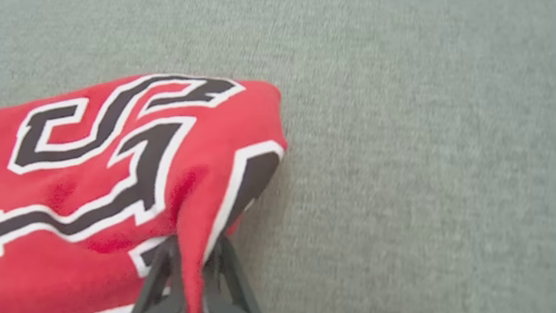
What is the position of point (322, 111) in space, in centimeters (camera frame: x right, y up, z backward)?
(1.6, 1.6, -17.0)

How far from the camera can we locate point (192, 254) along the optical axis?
3.48 inches

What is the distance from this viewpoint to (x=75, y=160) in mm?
135

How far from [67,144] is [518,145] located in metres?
0.147

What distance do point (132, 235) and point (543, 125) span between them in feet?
0.452

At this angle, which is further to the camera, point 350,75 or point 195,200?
point 350,75

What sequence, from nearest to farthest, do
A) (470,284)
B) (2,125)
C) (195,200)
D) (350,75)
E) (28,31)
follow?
(195,200) → (470,284) → (2,125) → (350,75) → (28,31)

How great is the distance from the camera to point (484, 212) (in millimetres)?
137

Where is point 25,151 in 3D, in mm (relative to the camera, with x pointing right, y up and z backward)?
(-86, 3, -140)

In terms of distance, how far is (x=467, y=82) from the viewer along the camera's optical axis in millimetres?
176

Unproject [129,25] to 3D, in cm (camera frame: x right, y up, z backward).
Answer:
(-7.6, 6.7, -22.7)

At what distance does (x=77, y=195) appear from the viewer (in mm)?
126

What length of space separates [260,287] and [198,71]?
10.7cm

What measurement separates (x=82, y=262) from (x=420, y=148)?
0.372 ft

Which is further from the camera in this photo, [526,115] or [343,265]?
[526,115]

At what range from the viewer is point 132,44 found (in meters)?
0.214

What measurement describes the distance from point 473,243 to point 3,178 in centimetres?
14.7

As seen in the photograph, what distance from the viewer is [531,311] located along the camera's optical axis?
0.116 metres

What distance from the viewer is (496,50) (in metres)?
0.189

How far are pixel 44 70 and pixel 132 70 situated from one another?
4.8 centimetres

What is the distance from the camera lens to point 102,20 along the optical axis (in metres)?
0.233

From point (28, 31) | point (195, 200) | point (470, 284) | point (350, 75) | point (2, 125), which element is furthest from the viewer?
point (28, 31)

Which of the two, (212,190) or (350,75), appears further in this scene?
(350,75)
